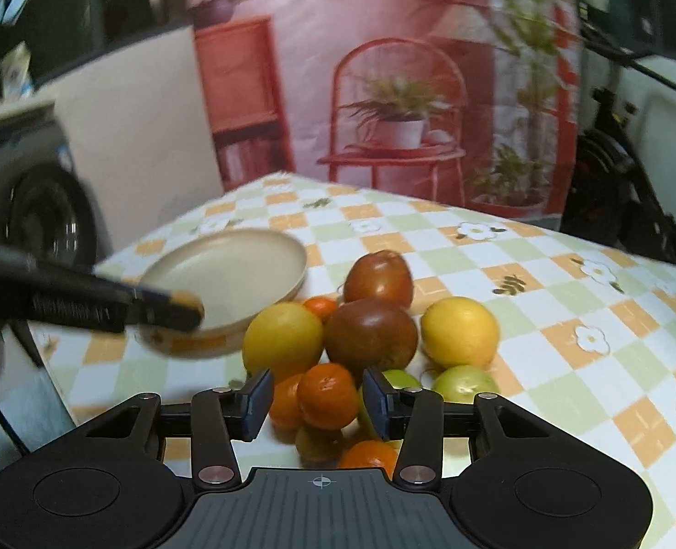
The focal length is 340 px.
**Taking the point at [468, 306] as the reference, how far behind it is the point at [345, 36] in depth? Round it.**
0.52m

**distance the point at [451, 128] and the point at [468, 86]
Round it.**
0.15m

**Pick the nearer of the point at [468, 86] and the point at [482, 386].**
the point at [482, 386]

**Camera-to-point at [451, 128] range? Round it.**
0.94m

